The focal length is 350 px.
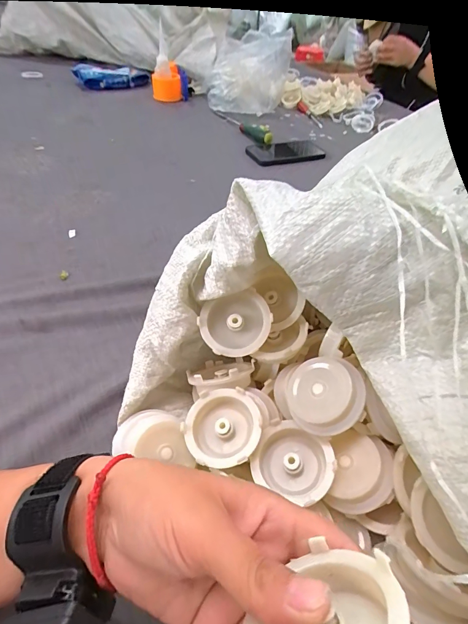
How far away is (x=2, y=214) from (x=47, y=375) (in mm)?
329

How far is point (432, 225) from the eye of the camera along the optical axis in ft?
0.614

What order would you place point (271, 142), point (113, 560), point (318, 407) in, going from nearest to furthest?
point (113, 560) → point (318, 407) → point (271, 142)

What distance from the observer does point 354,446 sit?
0.248 m

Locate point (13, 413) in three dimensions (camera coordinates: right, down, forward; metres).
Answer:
(-0.190, 0.087, 0.299)

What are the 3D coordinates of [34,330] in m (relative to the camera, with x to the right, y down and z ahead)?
(-0.211, 0.020, 0.367)

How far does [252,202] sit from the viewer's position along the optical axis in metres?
0.209

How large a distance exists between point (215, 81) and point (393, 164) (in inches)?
25.65

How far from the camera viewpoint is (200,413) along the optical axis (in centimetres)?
26.8

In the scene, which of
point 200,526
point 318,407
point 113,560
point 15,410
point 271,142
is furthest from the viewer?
point 271,142

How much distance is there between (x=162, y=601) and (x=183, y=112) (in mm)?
1002

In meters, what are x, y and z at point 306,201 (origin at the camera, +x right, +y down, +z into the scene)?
(0.041, -0.062, 0.194)

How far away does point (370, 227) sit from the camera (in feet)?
0.615

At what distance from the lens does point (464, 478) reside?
0.178m

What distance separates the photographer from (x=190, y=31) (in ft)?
2.563

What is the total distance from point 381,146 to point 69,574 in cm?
40.6

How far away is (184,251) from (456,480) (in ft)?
0.757

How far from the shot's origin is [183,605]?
0.514ft

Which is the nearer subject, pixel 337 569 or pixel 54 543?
pixel 337 569

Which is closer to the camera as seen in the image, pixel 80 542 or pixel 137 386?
pixel 80 542

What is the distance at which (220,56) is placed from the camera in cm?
80.3

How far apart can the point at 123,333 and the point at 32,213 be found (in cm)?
29.2

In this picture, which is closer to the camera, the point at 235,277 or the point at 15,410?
the point at 235,277
